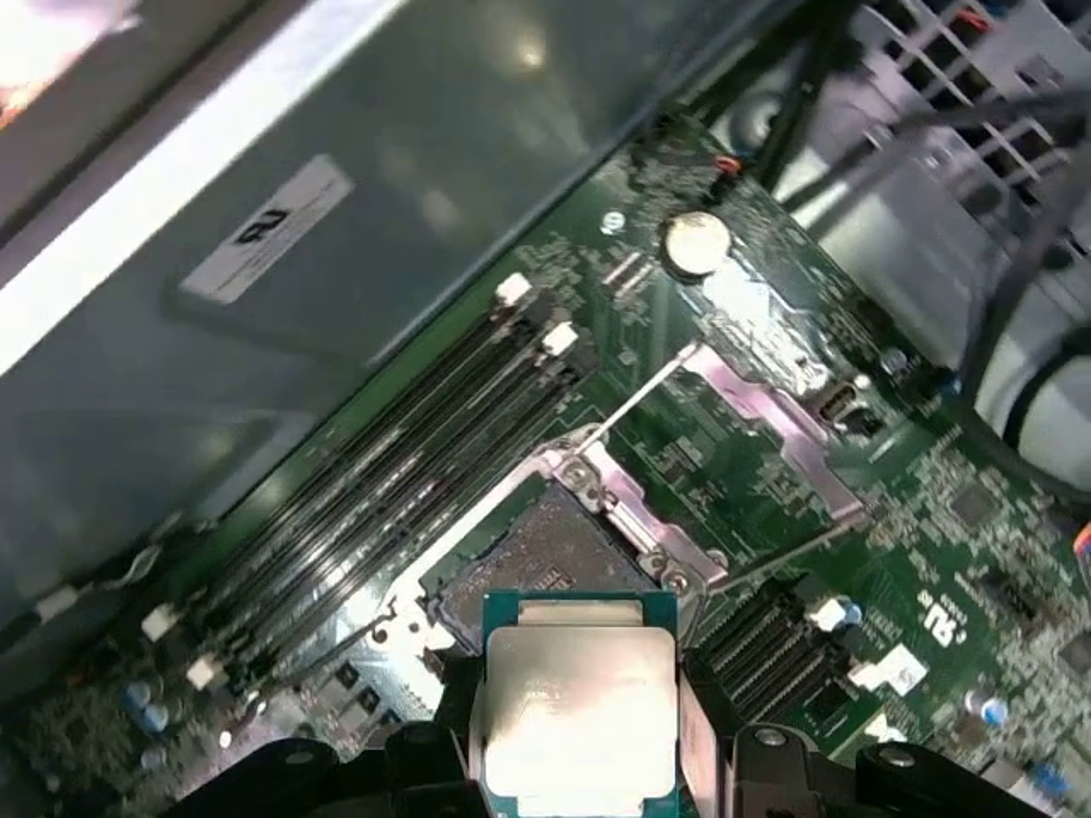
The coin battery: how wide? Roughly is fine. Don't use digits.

twenty-two millimetres

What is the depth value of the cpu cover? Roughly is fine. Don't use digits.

two hundred sixteen millimetres

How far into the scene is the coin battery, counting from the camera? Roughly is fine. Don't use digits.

two hundred thirteen millimetres

